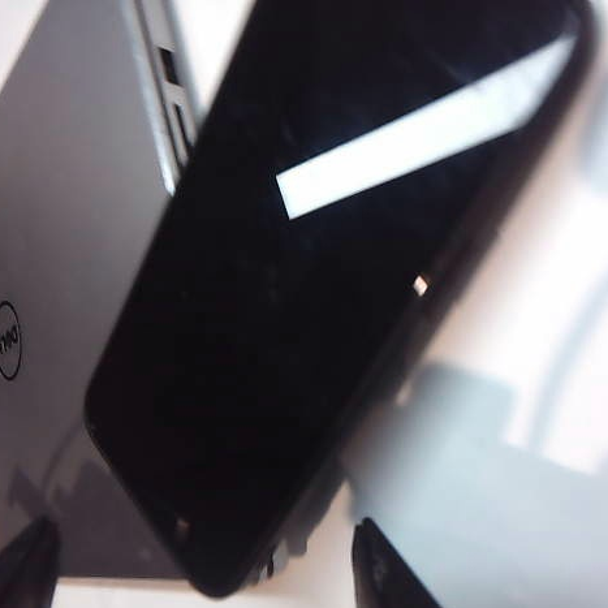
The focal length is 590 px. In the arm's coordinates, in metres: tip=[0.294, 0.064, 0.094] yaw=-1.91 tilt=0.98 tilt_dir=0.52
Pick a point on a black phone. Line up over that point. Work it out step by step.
Black phone: pixel (375, 130)
Spot straight below the gripper: (437, 478)
Error right in the picture ~ 0.000 m
Error up in the picture ~ 0.076 m
Picture right, in the arm's axes = (cos(yaw), sin(yaw)) = (cos(-1.91), sin(-1.91)) = (-0.333, -0.943)
Picture up, in the arm's axes = (-sin(yaw), cos(yaw)) = (0.943, -0.333)
Move = error right * picture right + error up * picture up = 0.000 * (-0.333, -0.943) + 0.076 * (0.943, -0.333) = (0.072, -0.025) m
Target = tip + move = (0.294, 0.064) + (0.072, -0.025) = (0.366, 0.039) m
Distance to move = sqrt(0.072**2 + (-0.025)**2) = 0.076 m
Lined up before moving (within 0.02 m)? 0.076 >= 0.02, so no
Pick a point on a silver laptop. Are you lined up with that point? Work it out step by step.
Silver laptop: pixel (42, 231)
Spot straight below the gripper: (437, 478)
Error right in the picture ~ -0.181 m
Error up in the picture ~ 0.074 m
Picture right, in the arm's axes = (cos(yaw), sin(yaw)) = (cos(-1.91), sin(-1.91)) = (-0.333, -0.943)
Picture up, in the arm's axes = (-sin(yaw), cos(yaw)) = (0.943, -0.333)
Move = error right * picture right + error up * picture up = -0.181 * (-0.333, -0.943) + 0.074 * (0.943, -0.333) = (0.130, 0.146) m
Target = tip + move = (0.294, 0.064) + (0.130, 0.146) = (0.424, 0.210) m
Distance to move = sqrt(0.130**2 + 0.146**2) = 0.195 m
Lined up (within 0.02 m)? 0.195 >= 0.02, so no
